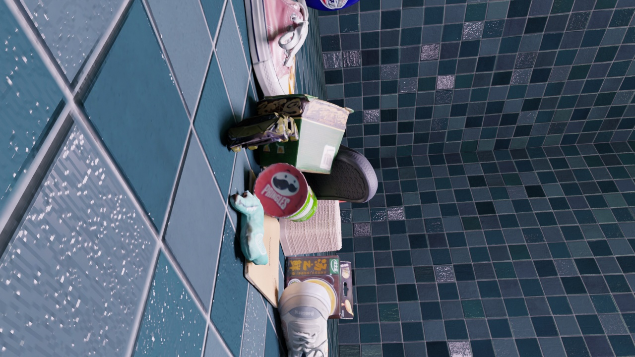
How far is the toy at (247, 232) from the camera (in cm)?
54.5
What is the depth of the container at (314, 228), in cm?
86.6
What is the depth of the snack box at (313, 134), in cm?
68.8
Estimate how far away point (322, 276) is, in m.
0.839
